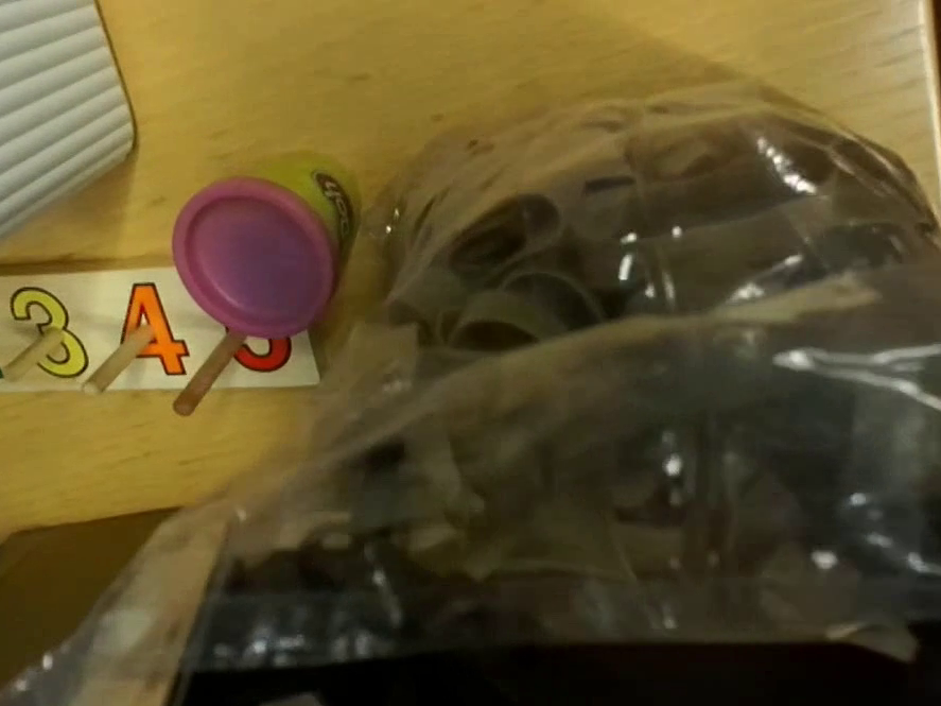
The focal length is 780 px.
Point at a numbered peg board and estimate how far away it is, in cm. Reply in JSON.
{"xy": [94, 304], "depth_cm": 31.1}
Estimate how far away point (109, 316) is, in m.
0.313
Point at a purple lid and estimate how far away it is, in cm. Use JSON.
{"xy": [255, 256], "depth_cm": 23.9}
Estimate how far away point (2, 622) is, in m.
0.329
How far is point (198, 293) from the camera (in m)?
0.248
